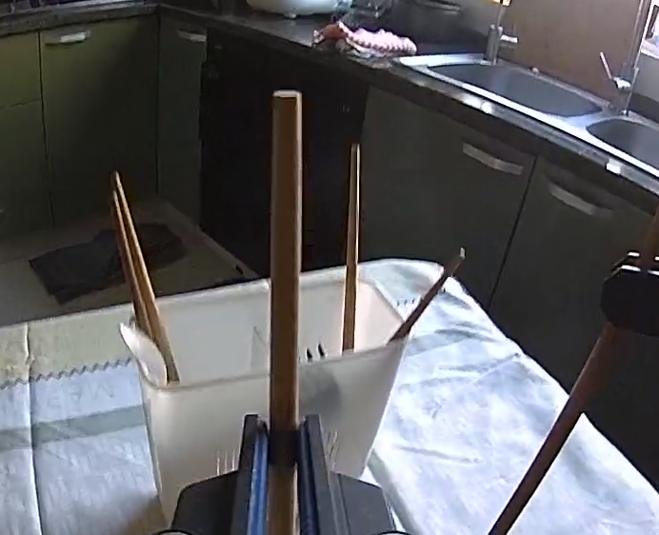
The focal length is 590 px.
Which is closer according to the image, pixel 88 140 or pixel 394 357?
pixel 394 357

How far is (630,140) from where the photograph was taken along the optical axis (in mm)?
1162

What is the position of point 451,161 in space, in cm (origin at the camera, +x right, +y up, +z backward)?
(23.2, 20.1, -108.2)

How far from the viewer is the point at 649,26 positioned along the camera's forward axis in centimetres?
112.5

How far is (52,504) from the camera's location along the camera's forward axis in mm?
349

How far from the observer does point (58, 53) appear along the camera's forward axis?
4.913 feet

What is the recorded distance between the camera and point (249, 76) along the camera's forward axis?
4.704ft

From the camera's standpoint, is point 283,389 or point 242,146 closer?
point 283,389

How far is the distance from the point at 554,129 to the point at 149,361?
2.963ft

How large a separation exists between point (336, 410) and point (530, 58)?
1315mm

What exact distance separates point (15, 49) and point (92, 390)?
1.372 m

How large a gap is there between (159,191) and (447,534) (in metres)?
1.827

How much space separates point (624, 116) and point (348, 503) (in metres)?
1.306

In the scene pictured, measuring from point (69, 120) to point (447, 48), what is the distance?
1.122 m

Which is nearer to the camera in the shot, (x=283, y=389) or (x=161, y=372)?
(x=283, y=389)

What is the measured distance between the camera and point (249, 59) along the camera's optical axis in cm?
141.1

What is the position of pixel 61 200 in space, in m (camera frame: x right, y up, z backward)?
(-0.864, 0.225, -1.755)

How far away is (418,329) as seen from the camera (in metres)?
0.573

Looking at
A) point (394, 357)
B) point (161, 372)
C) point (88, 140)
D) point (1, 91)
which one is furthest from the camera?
point (88, 140)

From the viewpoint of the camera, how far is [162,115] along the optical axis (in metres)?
1.821

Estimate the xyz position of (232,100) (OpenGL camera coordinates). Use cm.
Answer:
(-25.4, 45.1, -151.9)

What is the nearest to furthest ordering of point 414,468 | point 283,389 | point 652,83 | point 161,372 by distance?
point 283,389 → point 161,372 → point 414,468 → point 652,83

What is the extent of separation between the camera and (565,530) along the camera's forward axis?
38.9 centimetres
